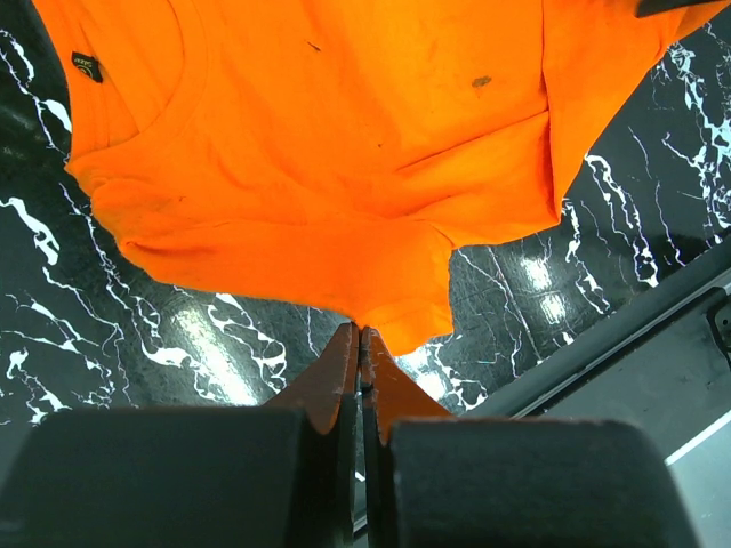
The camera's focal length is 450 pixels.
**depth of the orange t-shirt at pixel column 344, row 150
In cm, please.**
34.7

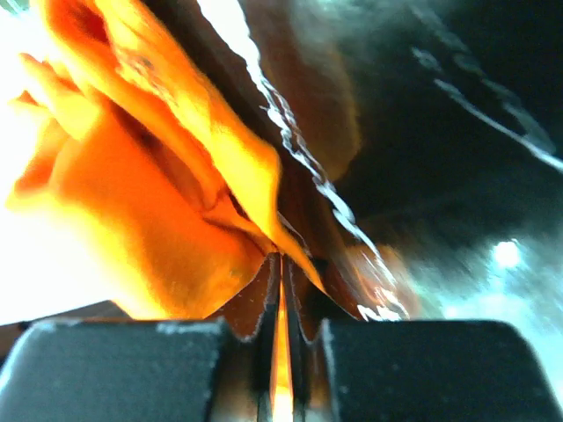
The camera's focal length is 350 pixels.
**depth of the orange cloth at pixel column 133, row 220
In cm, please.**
12.1

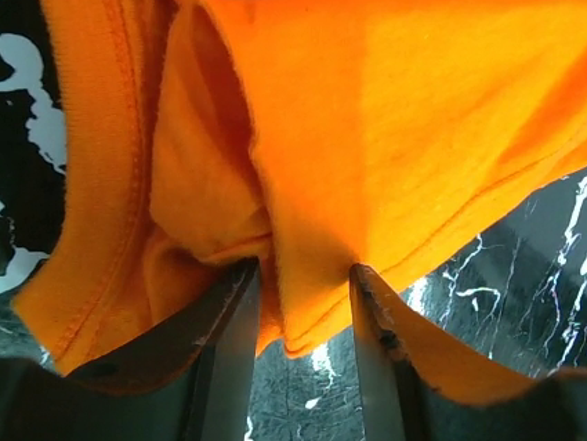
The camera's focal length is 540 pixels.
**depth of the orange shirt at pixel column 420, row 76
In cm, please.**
13.3

